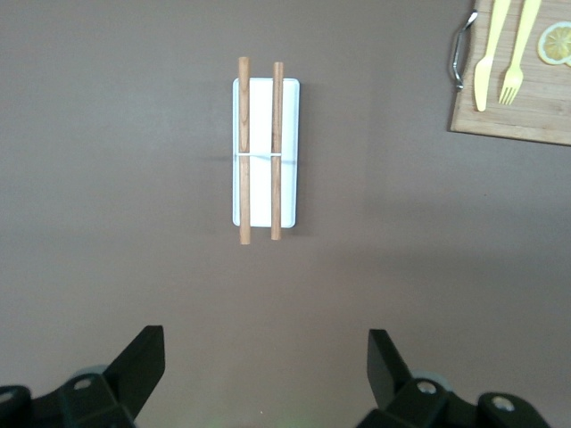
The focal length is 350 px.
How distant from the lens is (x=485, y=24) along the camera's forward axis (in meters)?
0.513

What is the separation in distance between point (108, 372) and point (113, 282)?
57.0 cm

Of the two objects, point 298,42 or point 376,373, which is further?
point 298,42

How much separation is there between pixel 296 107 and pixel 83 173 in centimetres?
38.1

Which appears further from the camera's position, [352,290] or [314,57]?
[352,290]

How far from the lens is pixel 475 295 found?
600 millimetres

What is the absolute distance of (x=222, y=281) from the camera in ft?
2.012

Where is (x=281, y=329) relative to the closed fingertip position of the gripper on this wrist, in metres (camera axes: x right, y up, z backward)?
(-0.002, -0.140, -0.460)

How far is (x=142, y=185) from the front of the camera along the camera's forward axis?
590 millimetres

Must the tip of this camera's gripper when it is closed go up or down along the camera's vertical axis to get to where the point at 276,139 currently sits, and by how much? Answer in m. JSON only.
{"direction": "up", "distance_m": 0.169}

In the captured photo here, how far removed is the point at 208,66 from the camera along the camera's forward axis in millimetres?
553

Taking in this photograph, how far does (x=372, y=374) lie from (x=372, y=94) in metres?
0.497

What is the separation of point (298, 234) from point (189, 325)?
262 millimetres

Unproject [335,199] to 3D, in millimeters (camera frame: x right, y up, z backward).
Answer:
(80, 31, -582)

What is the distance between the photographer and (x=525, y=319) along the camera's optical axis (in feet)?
1.980

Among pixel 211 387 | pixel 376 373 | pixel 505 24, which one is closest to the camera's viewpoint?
pixel 376 373

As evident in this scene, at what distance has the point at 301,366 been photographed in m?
0.635

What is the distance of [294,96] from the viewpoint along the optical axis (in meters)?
0.548

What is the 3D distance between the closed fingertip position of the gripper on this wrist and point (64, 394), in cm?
8.3

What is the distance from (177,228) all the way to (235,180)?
0.441ft

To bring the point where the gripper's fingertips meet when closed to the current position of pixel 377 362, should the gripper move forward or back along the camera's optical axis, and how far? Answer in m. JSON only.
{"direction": "back", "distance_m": 0.031}

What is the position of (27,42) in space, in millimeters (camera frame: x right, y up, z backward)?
(-423, 285, -557)

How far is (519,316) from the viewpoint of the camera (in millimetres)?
603

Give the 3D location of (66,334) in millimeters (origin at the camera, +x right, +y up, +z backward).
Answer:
(-416, -220, -642)

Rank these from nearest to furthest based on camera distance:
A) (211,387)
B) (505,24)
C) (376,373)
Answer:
(376,373)
(505,24)
(211,387)

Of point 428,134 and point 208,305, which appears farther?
point 208,305

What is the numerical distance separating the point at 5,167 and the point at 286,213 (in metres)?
0.493
